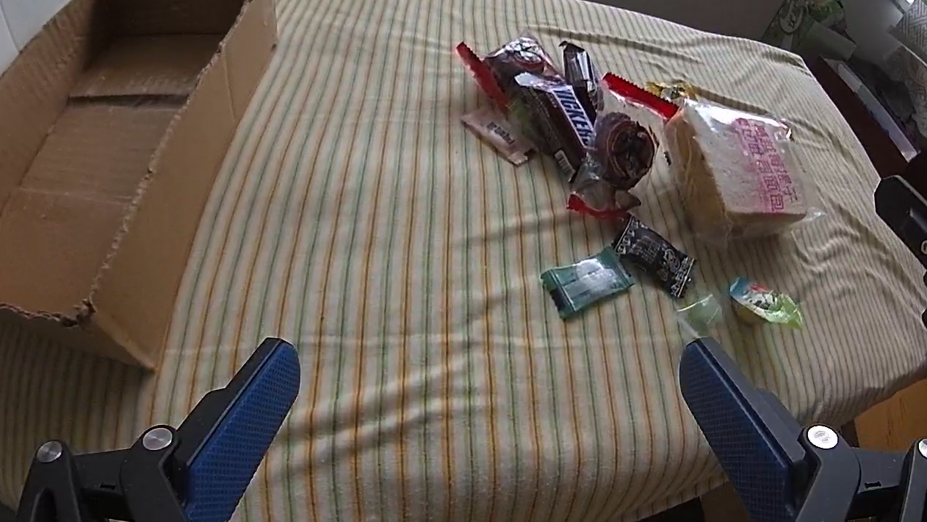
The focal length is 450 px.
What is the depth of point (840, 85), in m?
0.71
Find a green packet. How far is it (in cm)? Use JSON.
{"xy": [594, 279], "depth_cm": 22.2}
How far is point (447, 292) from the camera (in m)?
0.20
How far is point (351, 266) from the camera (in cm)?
20.2
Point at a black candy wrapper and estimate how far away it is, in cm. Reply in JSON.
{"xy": [639, 242], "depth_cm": 23.7}
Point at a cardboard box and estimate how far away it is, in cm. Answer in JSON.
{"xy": [113, 163], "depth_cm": 19.5}
